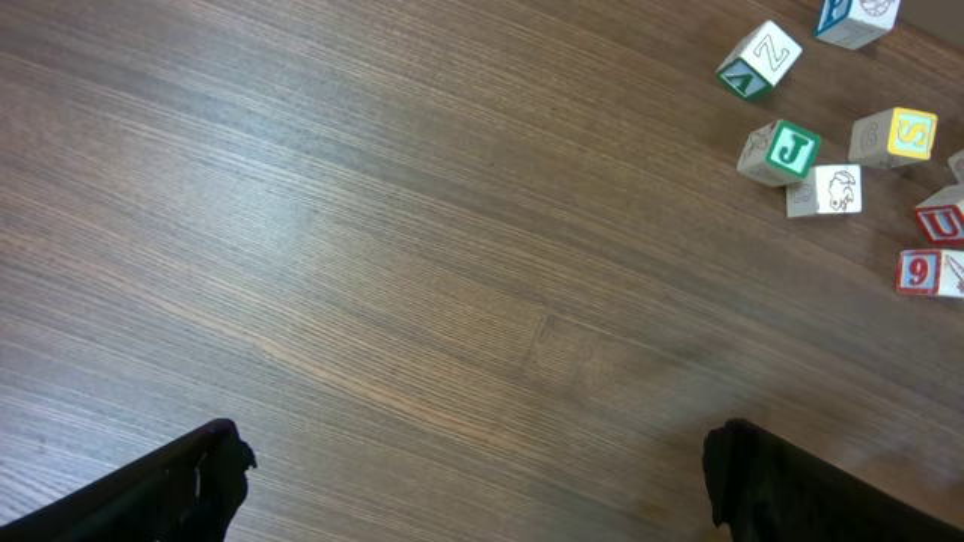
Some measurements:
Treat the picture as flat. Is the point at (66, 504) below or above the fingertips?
below
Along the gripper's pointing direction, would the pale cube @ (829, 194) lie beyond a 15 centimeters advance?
yep
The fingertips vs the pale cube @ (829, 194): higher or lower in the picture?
lower
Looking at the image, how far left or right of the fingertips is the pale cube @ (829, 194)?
22.1 centimeters right
